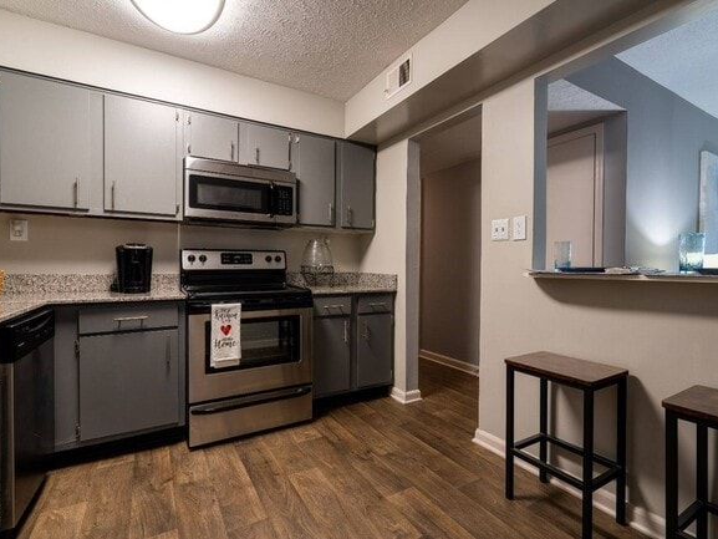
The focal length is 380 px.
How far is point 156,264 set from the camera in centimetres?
277

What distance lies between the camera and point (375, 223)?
132 inches

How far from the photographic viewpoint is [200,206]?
2.56 m

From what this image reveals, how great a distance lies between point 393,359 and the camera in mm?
3151

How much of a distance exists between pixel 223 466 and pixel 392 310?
1.63 metres

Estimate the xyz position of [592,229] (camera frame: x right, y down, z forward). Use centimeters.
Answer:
(183, -31, 284)

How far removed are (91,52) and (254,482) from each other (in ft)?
8.80

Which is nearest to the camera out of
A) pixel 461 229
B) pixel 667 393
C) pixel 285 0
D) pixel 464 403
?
pixel 667 393

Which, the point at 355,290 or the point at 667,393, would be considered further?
the point at 355,290

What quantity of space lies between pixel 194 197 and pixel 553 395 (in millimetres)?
2457

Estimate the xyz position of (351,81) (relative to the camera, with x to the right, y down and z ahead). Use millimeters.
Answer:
(-50, -1436, 2882)

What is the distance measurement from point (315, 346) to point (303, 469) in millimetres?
939

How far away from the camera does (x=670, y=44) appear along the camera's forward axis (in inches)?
86.5

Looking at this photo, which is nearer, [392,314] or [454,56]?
[454,56]

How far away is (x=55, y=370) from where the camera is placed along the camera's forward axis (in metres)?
2.04

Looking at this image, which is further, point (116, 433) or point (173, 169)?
point (173, 169)

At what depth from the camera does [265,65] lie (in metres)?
2.70

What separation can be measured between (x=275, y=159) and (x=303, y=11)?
1.06m

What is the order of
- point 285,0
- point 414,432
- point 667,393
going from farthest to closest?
point 414,432, point 285,0, point 667,393

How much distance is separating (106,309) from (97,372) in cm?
35

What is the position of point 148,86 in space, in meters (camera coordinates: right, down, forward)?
(-1.37, -1.20, 2.54)

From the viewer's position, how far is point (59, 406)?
6.75 feet

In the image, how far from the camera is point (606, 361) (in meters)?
1.68
